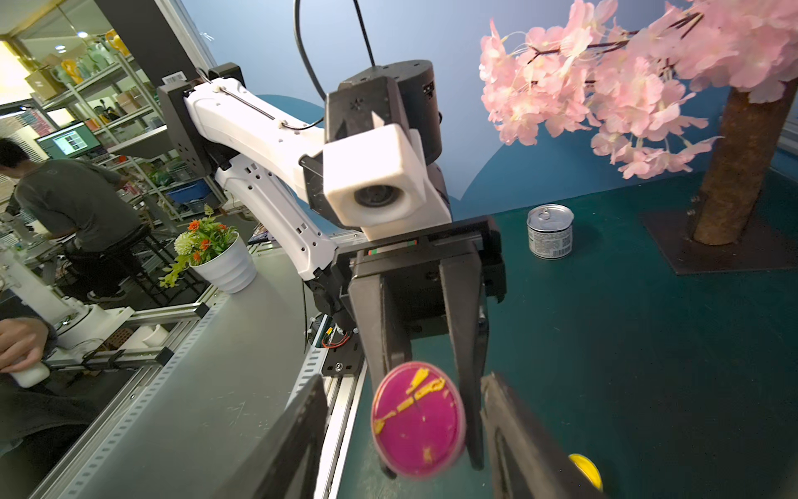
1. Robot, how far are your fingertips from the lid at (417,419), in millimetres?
Close to 10 mm.
